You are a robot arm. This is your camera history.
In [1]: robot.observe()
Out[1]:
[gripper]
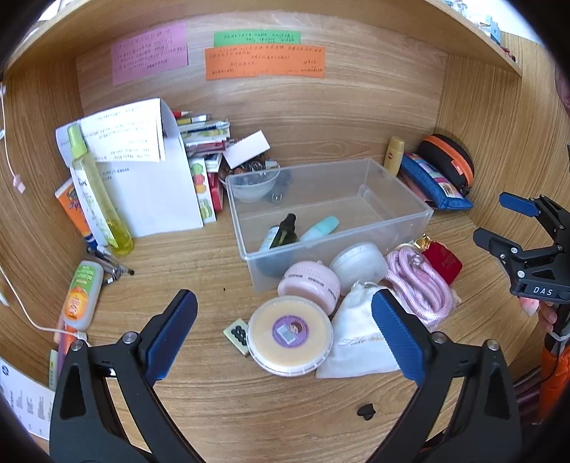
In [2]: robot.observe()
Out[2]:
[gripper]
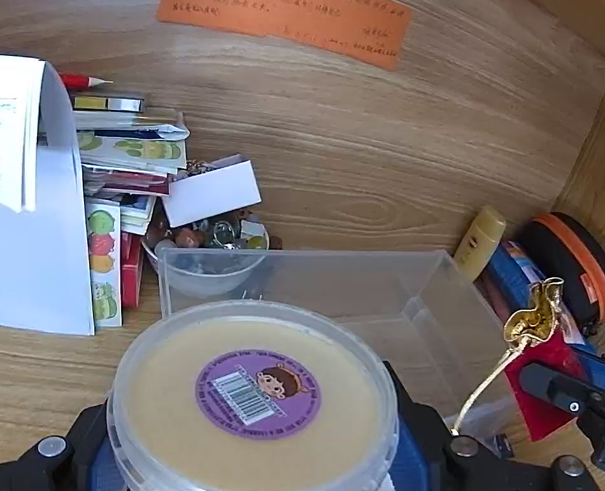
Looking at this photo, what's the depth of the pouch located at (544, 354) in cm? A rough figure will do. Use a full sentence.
In this image, the depth of the pouch located at (544, 354) is roughly 17 centimeters.
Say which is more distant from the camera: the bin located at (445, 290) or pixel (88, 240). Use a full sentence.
For the bin located at (445, 290) versus pixel (88, 240), the deeper object is the bin located at (445, 290).
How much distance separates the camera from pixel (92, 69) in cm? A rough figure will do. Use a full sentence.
Pixel (92, 69) is at a depth of 26 centimeters.
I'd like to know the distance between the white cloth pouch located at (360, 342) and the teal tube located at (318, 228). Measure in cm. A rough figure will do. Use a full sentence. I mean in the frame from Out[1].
The straight-line distance between the white cloth pouch located at (360, 342) and the teal tube located at (318, 228) is 17 centimeters.
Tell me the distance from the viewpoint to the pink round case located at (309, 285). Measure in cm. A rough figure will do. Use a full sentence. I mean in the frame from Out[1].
Looking through the camera, the pink round case located at (309, 285) is about 19 centimeters away.
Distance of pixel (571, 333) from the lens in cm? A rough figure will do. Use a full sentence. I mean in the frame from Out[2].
The depth of pixel (571, 333) is 35 centimeters.
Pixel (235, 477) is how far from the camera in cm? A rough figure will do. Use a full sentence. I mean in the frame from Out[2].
The depth of pixel (235, 477) is 7 centimeters.
